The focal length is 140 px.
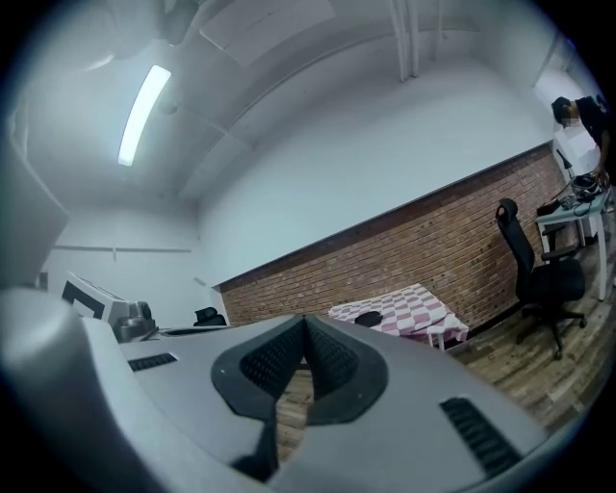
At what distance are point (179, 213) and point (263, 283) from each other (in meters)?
2.250

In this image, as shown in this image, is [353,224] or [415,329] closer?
[415,329]

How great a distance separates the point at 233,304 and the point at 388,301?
2230 mm

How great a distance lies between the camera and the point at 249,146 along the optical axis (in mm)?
1849

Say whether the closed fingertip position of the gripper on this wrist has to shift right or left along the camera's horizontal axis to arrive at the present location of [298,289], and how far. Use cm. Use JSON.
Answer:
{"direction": "left", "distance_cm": 9.7}

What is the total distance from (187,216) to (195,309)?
1.772m

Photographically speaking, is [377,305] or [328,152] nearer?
[377,305]

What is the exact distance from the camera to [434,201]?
102.1 cm

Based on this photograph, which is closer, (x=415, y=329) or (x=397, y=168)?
(x=415, y=329)

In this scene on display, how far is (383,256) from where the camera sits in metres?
1.219

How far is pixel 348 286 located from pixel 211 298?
229.6 cm

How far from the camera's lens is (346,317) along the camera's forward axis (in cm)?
103.0

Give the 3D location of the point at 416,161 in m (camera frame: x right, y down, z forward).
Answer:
(0.927, -0.723, 0.978)

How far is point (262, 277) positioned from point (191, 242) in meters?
1.709

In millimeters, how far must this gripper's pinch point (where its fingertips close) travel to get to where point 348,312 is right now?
1171

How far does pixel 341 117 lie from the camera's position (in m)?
1.277

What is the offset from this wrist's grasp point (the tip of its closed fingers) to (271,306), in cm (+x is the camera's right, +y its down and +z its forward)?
(-45.9, 73.5, 165.6)

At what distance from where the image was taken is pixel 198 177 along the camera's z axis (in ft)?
6.915

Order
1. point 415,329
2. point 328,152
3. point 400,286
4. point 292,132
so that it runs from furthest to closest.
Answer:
point 292,132
point 328,152
point 400,286
point 415,329

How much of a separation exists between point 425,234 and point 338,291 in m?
0.965

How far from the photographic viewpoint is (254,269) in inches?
68.52

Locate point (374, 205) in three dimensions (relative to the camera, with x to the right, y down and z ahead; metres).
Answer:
(0.563, -0.336, 1.144)

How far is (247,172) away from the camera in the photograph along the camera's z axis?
6.153 ft

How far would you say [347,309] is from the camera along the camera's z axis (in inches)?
46.99

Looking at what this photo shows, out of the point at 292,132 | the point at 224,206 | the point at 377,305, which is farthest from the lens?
the point at 224,206

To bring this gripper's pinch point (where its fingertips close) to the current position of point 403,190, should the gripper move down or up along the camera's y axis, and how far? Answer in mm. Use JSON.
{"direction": "up", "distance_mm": 510}

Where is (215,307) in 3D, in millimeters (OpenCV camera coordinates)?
(-1610, 1079, 2163)
